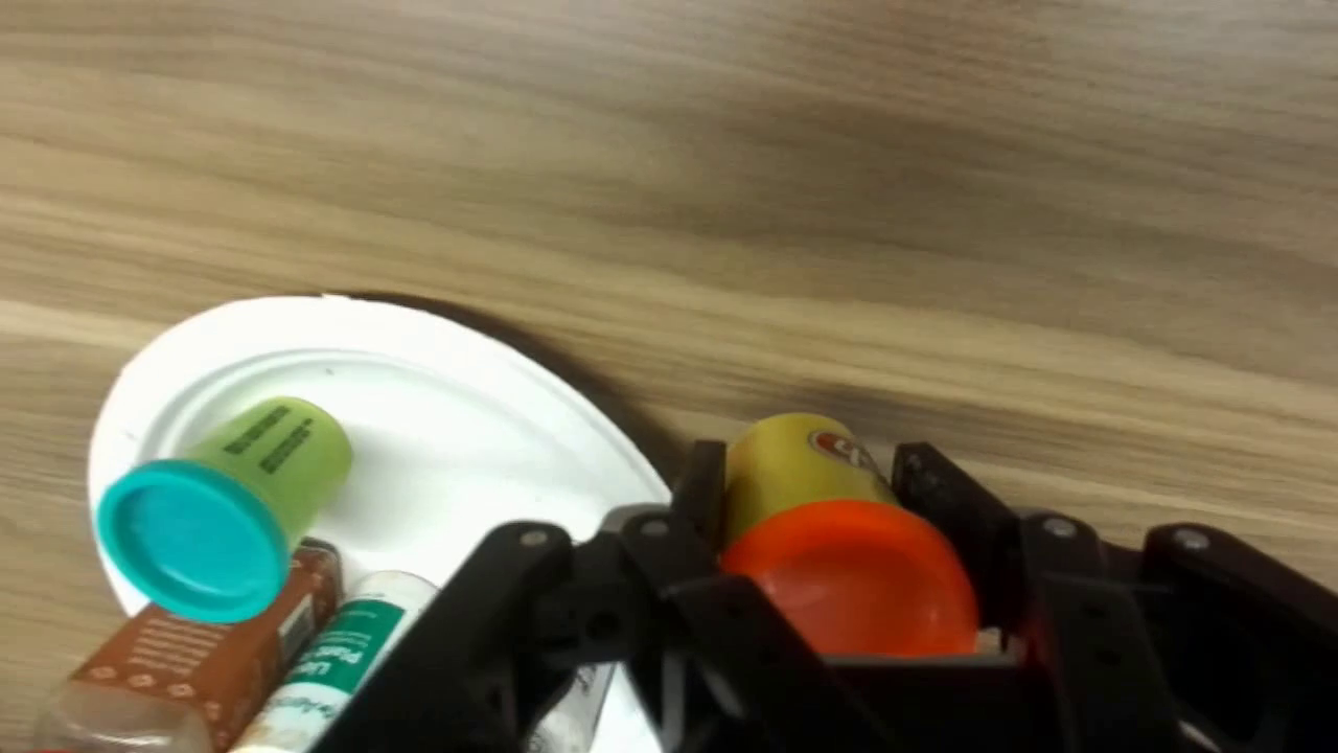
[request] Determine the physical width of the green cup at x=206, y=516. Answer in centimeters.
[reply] Roughly 4.7 cm.
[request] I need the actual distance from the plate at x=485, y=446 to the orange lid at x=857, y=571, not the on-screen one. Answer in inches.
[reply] Roughly 5.6 in.
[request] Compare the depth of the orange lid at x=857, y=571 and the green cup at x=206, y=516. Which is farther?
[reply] The green cup.
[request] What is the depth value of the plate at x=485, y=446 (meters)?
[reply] Roughly 0.243 m.
